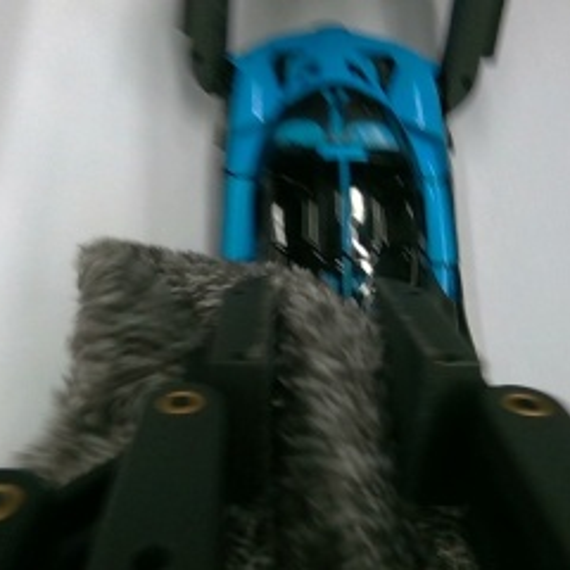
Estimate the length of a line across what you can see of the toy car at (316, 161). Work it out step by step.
Real size ≈ 6.2 cm
Endpoints: (227, 157), (448, 167)
Apparent size = sqrt((448 - 227)^2 + (167 - 157)^2) = 221 px
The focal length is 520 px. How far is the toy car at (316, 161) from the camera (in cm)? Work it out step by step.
Distance = focal length * real size / apparent size = 520 * 6.2 / 221 = 14.6 cm
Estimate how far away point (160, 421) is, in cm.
6.6
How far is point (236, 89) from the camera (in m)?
0.156
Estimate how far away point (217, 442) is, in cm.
6.3
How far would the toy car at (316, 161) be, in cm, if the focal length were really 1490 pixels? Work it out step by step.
Distance = focal length * real size / apparent size = 1490 * 6.2 / 221 = 41.8 cm
